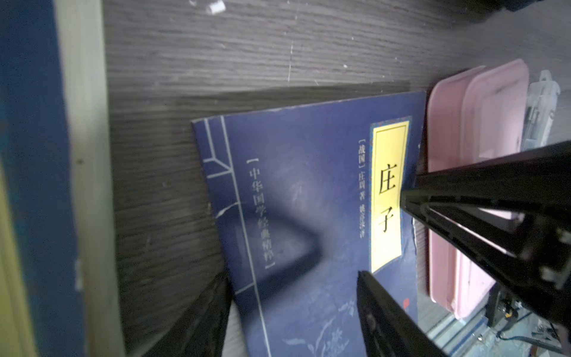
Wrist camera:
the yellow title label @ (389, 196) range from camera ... 12.5 centimeters
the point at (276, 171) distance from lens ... 8.6 centimeters
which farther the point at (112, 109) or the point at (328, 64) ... The point at (328, 64)
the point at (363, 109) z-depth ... 10.0 centimeters
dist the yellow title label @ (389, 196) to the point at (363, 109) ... 5.7 centimeters
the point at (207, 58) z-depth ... 7.6 centimeters
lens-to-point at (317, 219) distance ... 10.1 centimeters
